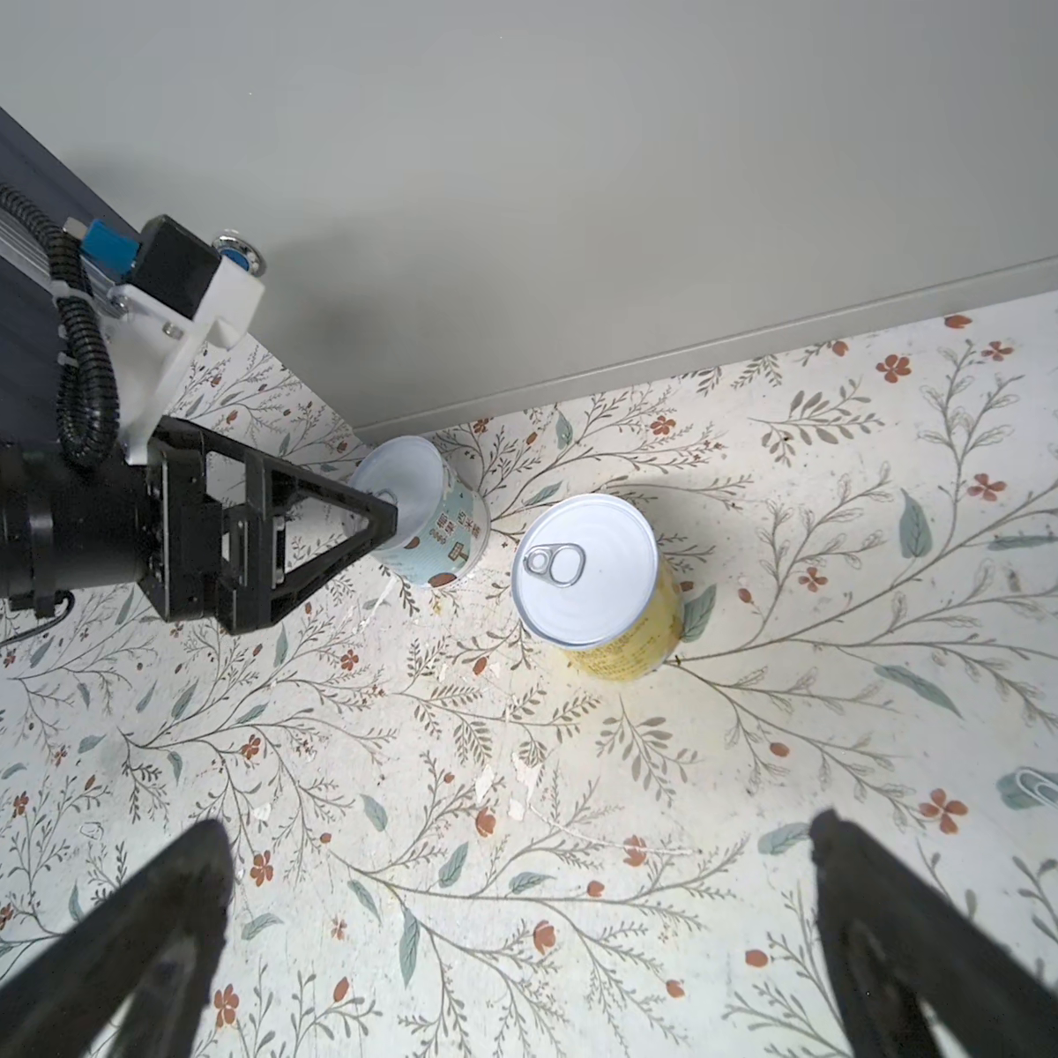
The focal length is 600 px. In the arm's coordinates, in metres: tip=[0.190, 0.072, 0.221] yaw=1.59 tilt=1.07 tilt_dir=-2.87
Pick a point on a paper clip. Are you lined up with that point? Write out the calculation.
Paper clip: at (1054, 795)
Where the gripper would land if it went straight down: (720, 882)
Gap right in the image ≈ 0.127 m
Gap up in the image ≈ 0.025 m
Image right, in the arm's axes = (cos(yaw), sin(yaw)) = (cos(1.59), sin(1.59)) = (-0.019, 1.000)
Image up, in the arm's axes = (-sin(yaw), cos(yaw)) = (-1.000, -0.019)
Move = gap right × image right + gap up × image up = 0.127 × (-0.019, 1.000) + 0.025 × (-1.000, -0.019) = (-0.027, 0.127) m
Goal = tip + move = (0.190, 0.072) + (-0.027, 0.127) = (0.163, 0.199) m
Length of the move = √((-0.027)² + 0.127²) = 0.130 m
Lined up (within 0.02 m)? 0.130 ≥ 0.02, so no
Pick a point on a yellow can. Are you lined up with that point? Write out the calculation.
Yellow can: at (595, 592)
Where the gripper would land if it went straight down: (720, 882)
Gap right in the image ≈ -0.030 m
Gap up in the image ≈ 0.110 m
Image right, in the arm's axes = (cos(yaw), sin(yaw)) = (cos(1.59), sin(1.59)) = (-0.019, 1.000)
Image up, in the arm's axes = (-sin(yaw), cos(yaw)) = (-1.000, -0.019)
Move = gap right × image right + gap up × image up = -0.030 × (-0.019, 1.000) + 0.110 × (-1.000, -0.019) = (-0.109, -0.032) m
Goal = tip + move = (0.190, 0.072) + (-0.109, -0.032) = (0.081, 0.040) m
Length of the move = √((-0.109)² + (-0.032)²) = 0.114 m
Lined up (within 0.02 m)? 0.114 ≥ 0.02, so no
